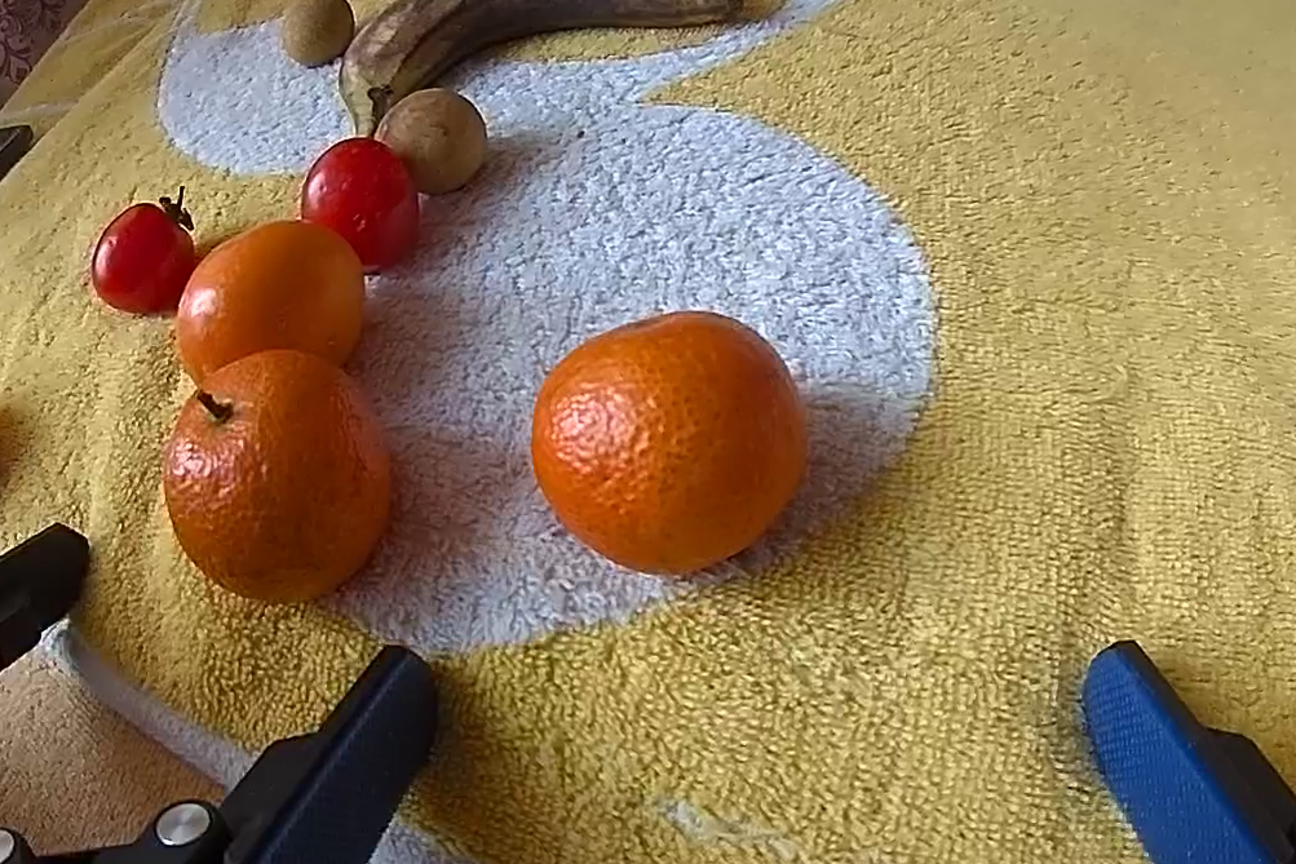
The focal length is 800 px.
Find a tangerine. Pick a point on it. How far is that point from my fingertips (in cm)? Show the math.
Where the fingertips would meet: pixel (757, 652), depth ≈ 12.9 cm
Tangerine: pixel (671, 421), depth ≈ 9.8 cm
Forward = object depth - fingertip depth = 9.8 - 12.9 = -3.1 cm
Right of the fingertips ≈ -1.1 cm
Down from the fingertips ≈ -3.8 cm
Total distance = √(forward² + right² + down²) = √((-3.1)² + (-1.1)² + (-3.8)²) = 5.0 cm
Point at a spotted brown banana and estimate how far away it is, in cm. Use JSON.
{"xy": [470, 8], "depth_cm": 19.7}
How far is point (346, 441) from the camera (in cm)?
10.6
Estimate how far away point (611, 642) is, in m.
0.112
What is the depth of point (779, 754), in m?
0.101
